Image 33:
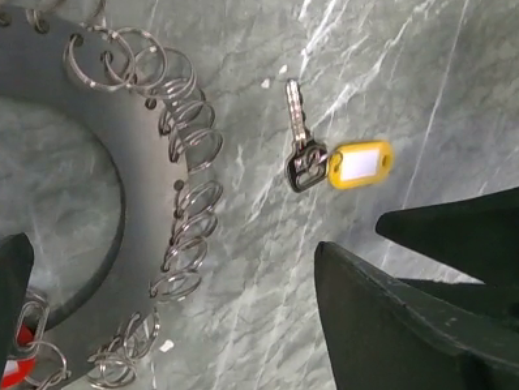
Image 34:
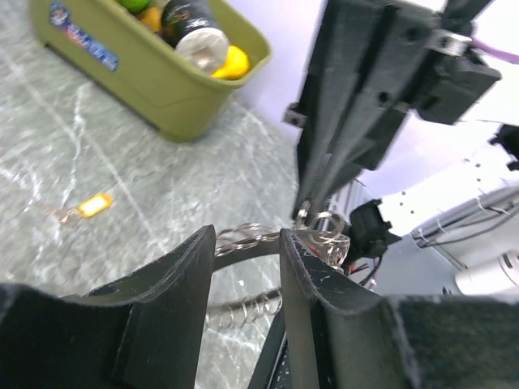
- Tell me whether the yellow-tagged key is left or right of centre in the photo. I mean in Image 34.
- Left
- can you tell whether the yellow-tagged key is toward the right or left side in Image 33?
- Right
